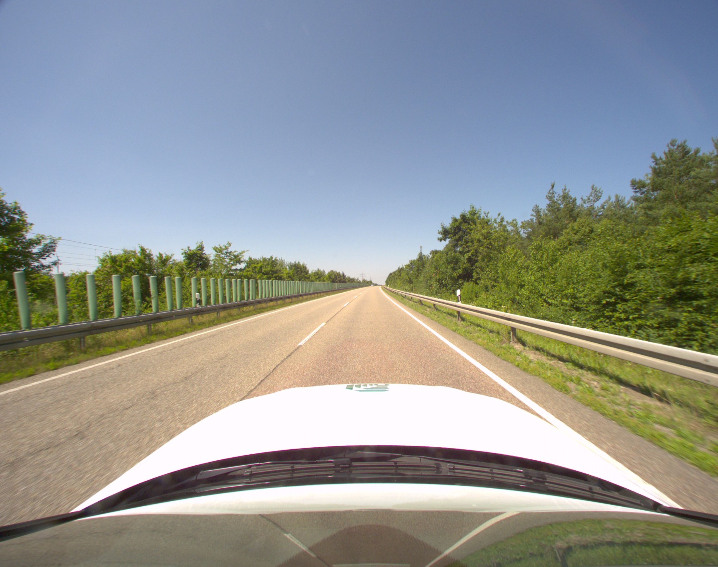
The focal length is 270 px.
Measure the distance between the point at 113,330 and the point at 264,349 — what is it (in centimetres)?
440

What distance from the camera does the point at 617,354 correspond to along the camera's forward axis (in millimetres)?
3735

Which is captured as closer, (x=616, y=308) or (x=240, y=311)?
(x=616, y=308)

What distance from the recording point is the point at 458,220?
83.3 feet

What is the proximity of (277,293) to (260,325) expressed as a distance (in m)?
11.3

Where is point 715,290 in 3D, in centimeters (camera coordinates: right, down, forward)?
(746, 19, 571)

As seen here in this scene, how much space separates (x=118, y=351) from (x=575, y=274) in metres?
14.2

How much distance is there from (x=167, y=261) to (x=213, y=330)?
17.7 meters

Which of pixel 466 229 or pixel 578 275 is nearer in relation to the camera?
pixel 578 275

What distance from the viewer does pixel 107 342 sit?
7181 millimetres

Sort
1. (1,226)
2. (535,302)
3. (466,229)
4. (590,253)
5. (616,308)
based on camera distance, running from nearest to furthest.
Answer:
(616,308) → (590,253) → (535,302) → (1,226) → (466,229)

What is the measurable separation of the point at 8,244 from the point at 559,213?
4749 centimetres

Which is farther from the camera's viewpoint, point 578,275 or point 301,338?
point 578,275

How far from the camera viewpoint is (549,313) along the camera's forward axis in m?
9.42

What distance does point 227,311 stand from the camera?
1353 cm

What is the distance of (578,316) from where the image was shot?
8.41 m

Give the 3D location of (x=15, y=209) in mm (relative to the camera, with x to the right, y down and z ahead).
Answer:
(-18251, -3737, 14074)

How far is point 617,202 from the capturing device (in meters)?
30.7

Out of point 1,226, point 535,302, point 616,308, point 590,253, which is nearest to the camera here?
point 616,308

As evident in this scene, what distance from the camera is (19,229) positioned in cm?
1326

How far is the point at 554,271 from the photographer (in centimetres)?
978

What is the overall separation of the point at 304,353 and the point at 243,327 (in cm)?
504

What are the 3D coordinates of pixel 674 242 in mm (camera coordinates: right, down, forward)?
(8264, -1026, 7151)
